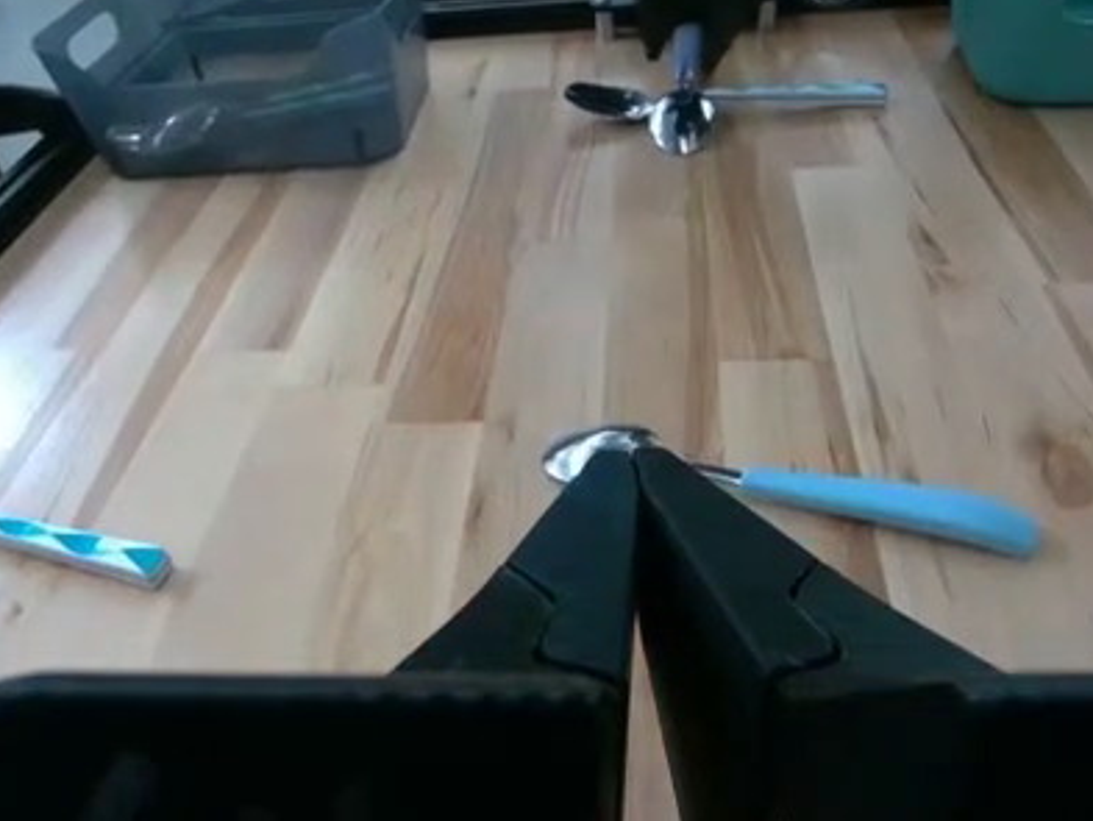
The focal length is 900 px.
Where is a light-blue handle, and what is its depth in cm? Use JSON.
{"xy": [935, 510], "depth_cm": 27.6}
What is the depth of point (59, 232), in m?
0.486
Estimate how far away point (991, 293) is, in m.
0.366
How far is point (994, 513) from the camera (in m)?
0.273
